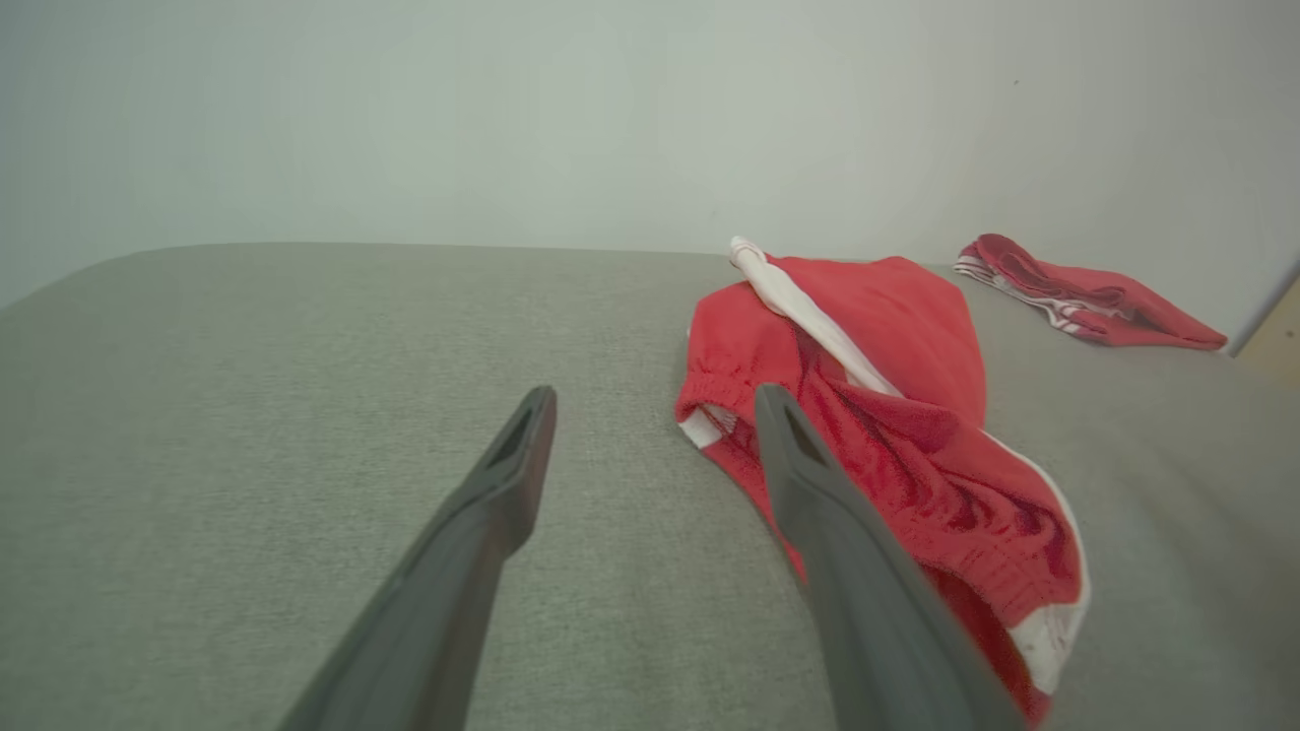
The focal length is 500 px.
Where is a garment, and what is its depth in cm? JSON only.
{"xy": [841, 331], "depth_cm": 27.0}
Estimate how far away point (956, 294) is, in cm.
32.1
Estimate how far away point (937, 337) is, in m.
0.279
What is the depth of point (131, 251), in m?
0.542
